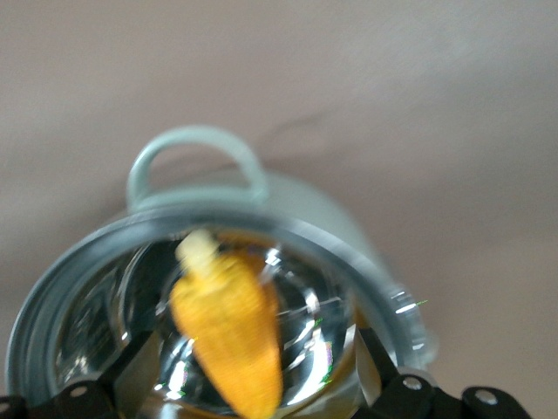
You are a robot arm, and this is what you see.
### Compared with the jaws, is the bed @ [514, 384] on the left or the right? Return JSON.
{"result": null}

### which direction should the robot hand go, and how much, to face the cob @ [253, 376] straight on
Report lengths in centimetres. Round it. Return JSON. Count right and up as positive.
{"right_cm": -1, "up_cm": -4}

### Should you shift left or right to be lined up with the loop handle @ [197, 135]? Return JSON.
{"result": "left"}

